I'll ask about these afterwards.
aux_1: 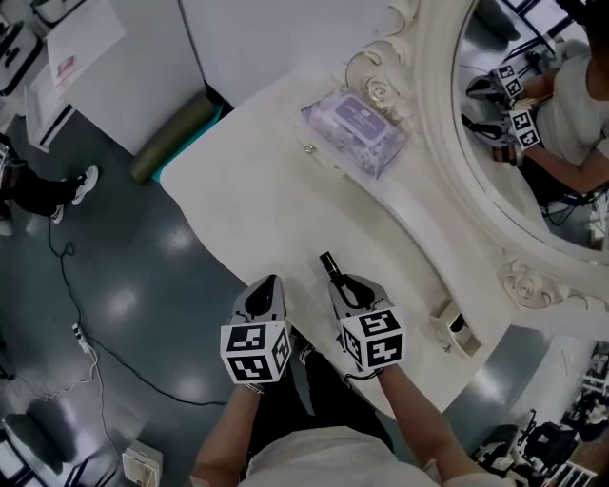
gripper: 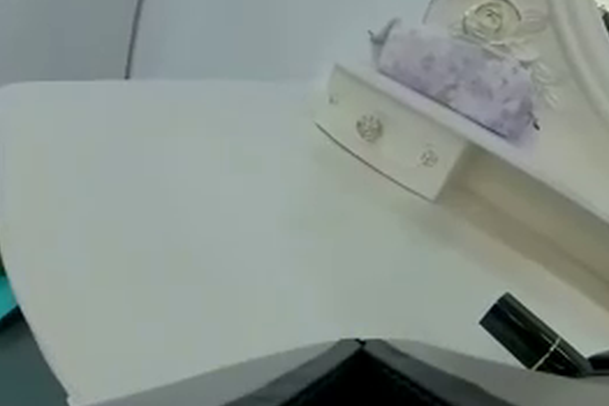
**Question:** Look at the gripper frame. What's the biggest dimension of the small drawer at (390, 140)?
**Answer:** ~15.1 centimeters

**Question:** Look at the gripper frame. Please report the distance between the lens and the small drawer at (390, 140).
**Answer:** ~34.2 centimeters

